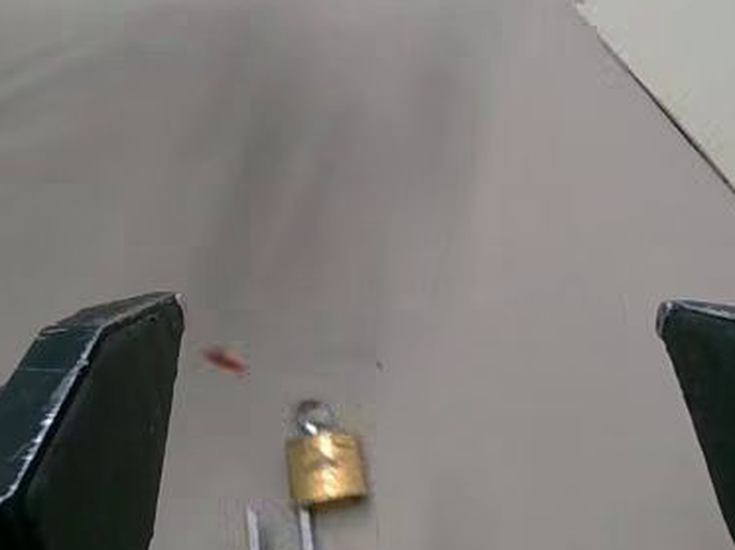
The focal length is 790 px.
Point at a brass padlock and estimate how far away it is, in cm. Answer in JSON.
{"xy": [326, 456], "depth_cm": 23.7}
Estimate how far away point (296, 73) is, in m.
0.35
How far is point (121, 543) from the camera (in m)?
0.08
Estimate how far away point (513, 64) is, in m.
0.35
